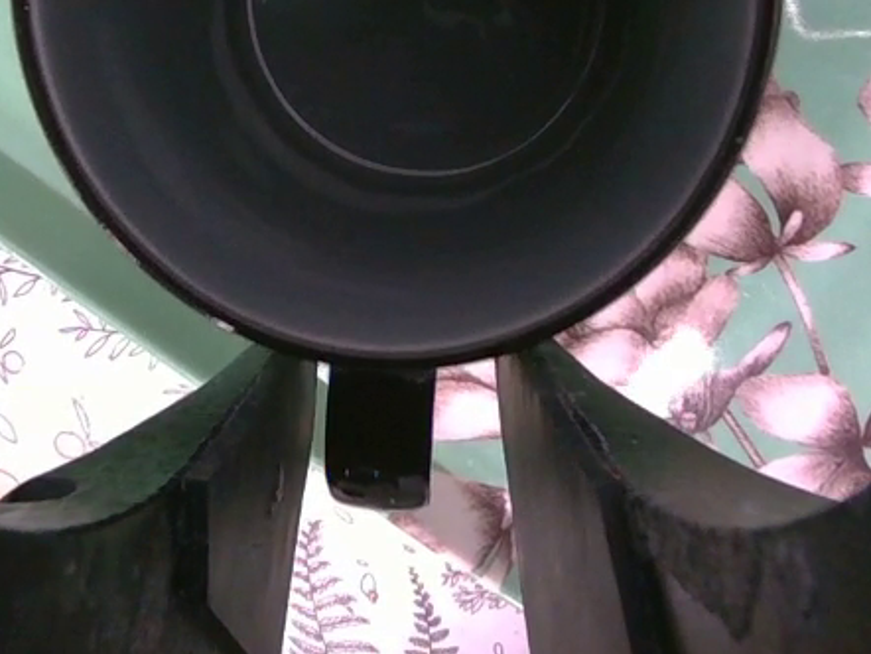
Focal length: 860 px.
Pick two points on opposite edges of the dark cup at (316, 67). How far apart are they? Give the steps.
Real span ≈ 8.6 cm
Opposite edges: (26, 67), (767, 67)
Span in the image = 767 − 26 = 741 px
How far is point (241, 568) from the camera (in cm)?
8.6
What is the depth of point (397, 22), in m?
0.129
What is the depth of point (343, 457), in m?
0.118
